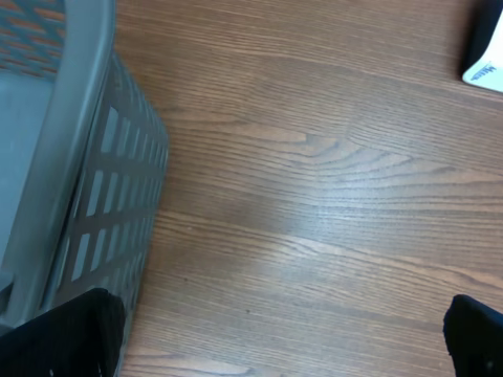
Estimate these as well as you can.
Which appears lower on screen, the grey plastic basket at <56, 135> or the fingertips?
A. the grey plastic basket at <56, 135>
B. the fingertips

B

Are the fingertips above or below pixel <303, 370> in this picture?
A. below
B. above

B

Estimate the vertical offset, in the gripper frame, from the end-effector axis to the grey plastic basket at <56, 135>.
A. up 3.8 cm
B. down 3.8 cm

A

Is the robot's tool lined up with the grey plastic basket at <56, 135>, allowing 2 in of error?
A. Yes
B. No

B

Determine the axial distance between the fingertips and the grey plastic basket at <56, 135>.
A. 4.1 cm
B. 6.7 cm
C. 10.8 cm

A

